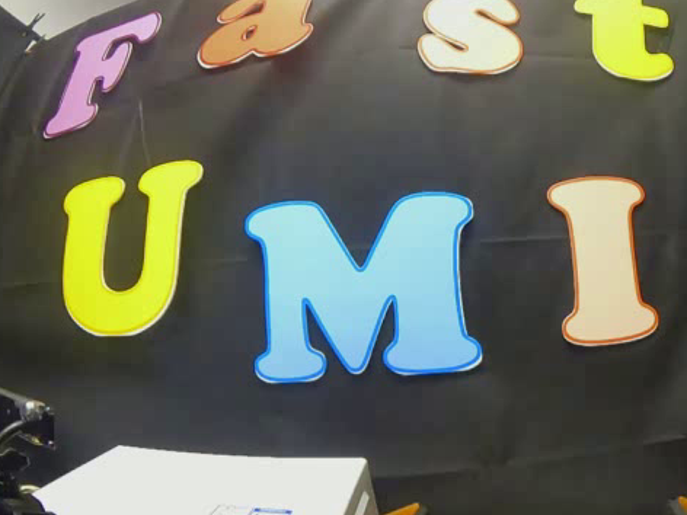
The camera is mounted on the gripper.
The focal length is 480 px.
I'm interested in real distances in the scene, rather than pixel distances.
Now find how far the spot at 662,400 is from the spot at 681,61. Answer: 72.9 cm.
Work out how far the spot at 265,29 is from the camera's viewpoint. Answer: 78.5 cm.
The spot at 428,306 is how far from the camera? Answer: 68.2 cm.
How far off is the spot at 320,506 from whoever took this picture? Answer: 42.6 cm.
What's the depth of the spot at 446,236 in this frame? Answer: 69.2 cm.
